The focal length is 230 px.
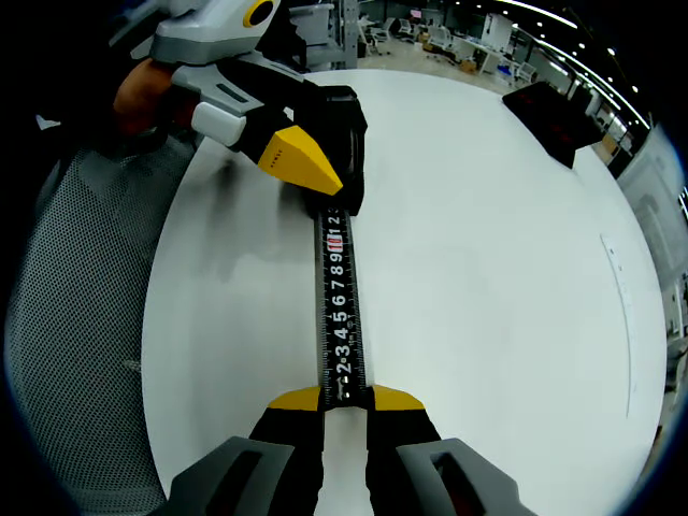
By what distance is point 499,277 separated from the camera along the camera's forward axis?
151 millimetres

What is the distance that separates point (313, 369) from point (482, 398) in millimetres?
118

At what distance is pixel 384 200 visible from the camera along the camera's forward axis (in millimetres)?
179

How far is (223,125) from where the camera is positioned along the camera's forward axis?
9.2cm

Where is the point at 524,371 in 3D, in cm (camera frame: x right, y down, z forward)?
(13.6, 7.5, 12.3)

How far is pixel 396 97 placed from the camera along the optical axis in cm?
25.5

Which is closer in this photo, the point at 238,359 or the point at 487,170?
the point at 238,359

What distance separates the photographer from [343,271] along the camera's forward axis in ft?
0.435

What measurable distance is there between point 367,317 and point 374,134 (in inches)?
7.60

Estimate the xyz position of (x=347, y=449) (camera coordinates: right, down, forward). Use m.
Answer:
(0.001, 0.110, 0.111)

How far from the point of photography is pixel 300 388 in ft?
0.417

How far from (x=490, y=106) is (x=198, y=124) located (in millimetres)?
448

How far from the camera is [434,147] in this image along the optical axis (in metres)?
0.206

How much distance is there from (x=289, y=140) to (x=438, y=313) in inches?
5.55

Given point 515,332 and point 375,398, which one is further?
point 515,332

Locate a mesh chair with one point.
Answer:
[75, 302]

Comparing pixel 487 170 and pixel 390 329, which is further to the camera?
pixel 487 170

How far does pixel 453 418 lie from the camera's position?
116 mm
